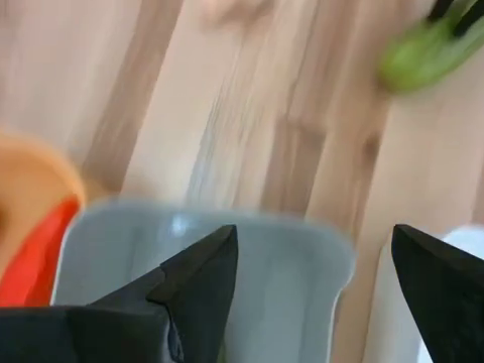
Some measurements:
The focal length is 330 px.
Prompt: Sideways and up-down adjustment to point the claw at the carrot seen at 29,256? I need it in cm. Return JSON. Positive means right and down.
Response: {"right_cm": -16.6, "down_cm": 5.3}

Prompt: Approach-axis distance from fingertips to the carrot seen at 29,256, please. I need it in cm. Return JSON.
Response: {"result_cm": 7.3}

